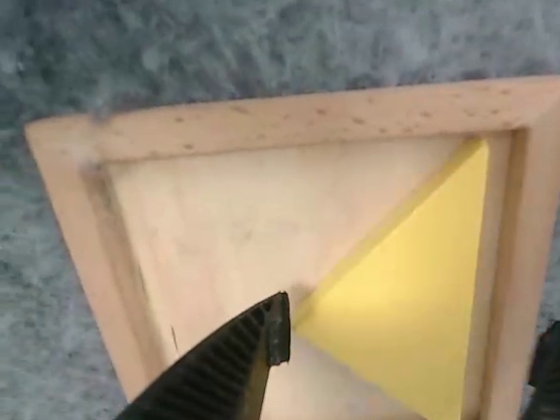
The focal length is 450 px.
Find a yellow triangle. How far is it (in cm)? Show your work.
Location: (418, 297)
Opposite edges: (332, 273), (475, 289)
Apparent size = sqrt((475 - 332)^2 + (289 - 273)^2) = 144 px
Real size: about 4.4 cm
Distance = focal length * real size / apparent size = 450 * 4.4 / 144 = 13.8 cm
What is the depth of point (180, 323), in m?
0.15
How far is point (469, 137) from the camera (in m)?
0.13
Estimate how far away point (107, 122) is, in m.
0.12
